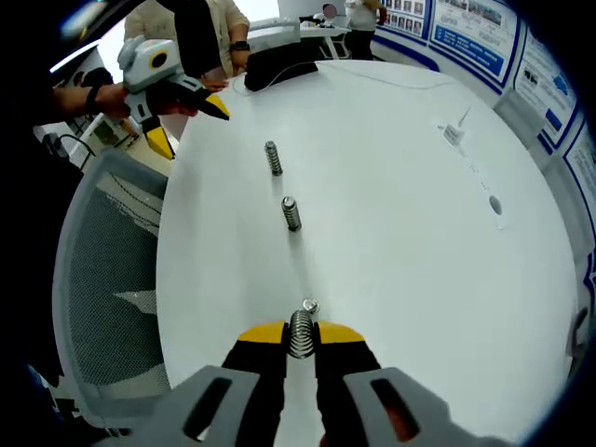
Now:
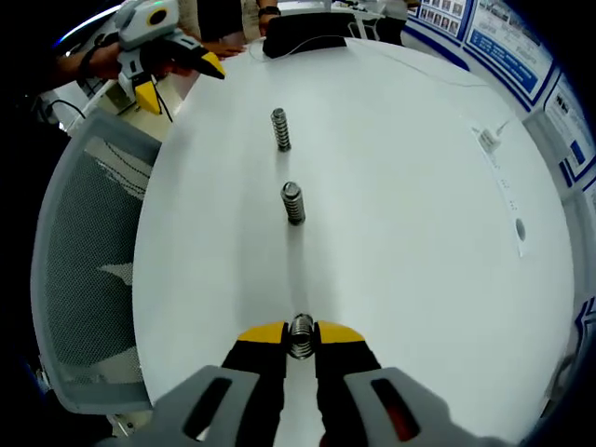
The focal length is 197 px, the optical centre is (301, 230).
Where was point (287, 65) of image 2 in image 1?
[269, 96]
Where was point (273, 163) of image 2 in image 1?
[269, 186]
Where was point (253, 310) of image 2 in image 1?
[269, 306]
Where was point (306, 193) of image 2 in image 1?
[300, 206]
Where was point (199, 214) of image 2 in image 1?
[213, 235]
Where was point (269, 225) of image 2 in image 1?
[274, 236]
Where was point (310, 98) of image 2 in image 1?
[293, 126]
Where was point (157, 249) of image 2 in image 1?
[178, 268]
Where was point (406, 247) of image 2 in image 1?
[388, 238]
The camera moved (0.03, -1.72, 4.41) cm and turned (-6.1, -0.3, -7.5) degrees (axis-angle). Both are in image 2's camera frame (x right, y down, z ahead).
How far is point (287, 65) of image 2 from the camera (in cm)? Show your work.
In image 1: (269, 96)
Lens distortion: too large to triangulate
Estimated depth: about 31.0 cm
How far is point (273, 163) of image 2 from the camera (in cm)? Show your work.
In image 1: (269, 186)
Lens distortion: small
Corrected for the turn = (269, 186) rotated by (6.1, 0.3, 7.5) degrees = (277, 160)
Shift in x = 277 - 273 = 4 px, too small to triangulate
Estimated depth: about 21.7 cm
